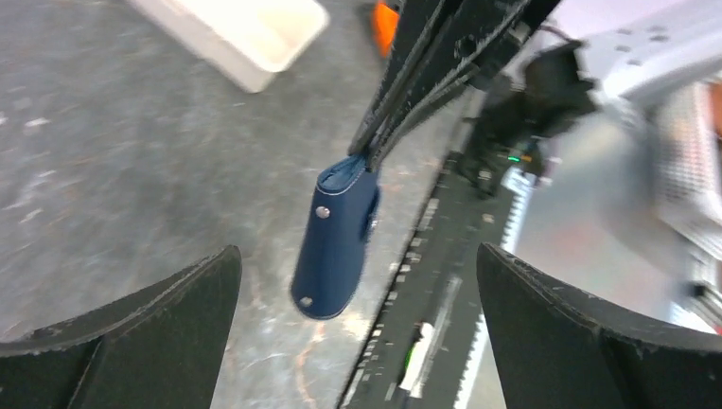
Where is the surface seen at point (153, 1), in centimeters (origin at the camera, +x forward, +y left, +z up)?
(35.7, 18.3, 17.9)

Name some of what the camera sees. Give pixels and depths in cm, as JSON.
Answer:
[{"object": "wallet", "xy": [336, 242], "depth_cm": 22.0}]

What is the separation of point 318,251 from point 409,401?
0.249m

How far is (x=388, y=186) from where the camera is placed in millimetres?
455

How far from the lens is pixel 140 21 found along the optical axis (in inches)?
14.74

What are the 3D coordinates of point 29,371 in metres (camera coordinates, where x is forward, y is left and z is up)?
(0.055, 0.044, -0.022)

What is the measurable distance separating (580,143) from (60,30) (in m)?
0.684

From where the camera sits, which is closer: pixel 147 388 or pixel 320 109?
pixel 147 388

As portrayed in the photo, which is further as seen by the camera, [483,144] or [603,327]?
[483,144]

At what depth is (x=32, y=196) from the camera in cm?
30.2

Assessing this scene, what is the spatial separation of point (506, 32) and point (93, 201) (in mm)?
317

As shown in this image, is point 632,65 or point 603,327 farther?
point 632,65

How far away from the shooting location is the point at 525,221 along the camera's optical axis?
1.780 ft

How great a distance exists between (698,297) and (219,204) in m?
0.772

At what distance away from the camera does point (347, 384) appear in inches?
14.81

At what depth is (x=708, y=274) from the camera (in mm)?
715

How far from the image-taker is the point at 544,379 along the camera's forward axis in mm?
93

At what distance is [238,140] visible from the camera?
0.388 metres
